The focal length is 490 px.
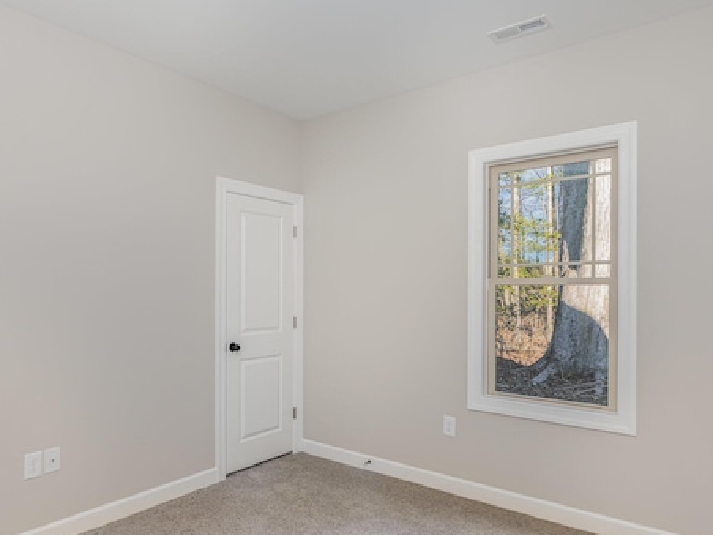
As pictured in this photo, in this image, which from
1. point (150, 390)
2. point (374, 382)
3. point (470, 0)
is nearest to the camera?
point (470, 0)

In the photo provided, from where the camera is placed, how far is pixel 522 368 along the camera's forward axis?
3151 mm

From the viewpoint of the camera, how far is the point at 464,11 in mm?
2597

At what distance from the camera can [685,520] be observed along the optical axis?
2.54 meters

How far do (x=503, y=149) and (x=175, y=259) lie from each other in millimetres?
2195

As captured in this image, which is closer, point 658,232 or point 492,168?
point 658,232

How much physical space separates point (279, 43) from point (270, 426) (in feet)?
8.91

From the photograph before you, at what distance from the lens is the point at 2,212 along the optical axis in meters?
2.34

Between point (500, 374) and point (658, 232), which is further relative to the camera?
point (500, 374)

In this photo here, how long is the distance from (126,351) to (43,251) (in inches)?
28.8

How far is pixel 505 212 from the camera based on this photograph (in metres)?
3.27

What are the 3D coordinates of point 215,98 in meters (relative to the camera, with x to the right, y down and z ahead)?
(-1.00, -1.18, 3.46)

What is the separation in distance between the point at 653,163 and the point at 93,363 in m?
3.21

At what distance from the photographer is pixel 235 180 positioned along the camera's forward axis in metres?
3.56

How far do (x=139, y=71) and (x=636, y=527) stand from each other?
3818 millimetres

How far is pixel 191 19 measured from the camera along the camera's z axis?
2.58 metres

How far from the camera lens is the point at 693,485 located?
2529 millimetres

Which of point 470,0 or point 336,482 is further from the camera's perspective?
point 336,482

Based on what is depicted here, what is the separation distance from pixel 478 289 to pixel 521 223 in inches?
19.3

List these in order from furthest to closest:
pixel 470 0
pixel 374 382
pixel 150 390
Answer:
pixel 374 382 → pixel 150 390 → pixel 470 0

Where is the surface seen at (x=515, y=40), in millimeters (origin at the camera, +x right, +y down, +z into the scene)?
(877, -1266, 2884)

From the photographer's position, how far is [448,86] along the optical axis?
11.2 feet

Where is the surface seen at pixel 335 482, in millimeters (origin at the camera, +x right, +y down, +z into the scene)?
(-155, 1504, 3388)
